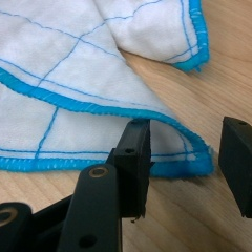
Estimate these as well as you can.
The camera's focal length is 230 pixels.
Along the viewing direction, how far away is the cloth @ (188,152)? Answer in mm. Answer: The camera is 107 mm from the cloth @ (188,152).
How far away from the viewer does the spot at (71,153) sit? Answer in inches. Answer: About 4.8 in.
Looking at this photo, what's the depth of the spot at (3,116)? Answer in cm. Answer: Approximately 14.0 cm.
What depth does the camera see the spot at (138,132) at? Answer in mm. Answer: Depth: 83 mm.
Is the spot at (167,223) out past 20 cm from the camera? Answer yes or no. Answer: no
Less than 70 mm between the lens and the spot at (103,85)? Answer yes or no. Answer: no
